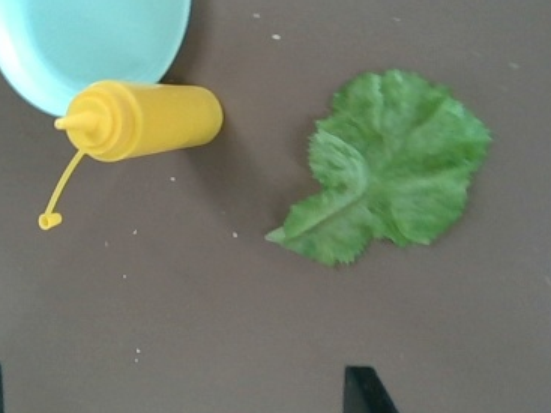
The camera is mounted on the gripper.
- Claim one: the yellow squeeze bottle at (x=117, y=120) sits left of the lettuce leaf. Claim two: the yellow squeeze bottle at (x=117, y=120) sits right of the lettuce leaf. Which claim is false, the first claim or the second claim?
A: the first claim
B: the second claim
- B
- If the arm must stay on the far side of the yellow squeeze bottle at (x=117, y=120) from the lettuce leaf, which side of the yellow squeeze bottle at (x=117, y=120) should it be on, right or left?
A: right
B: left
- B
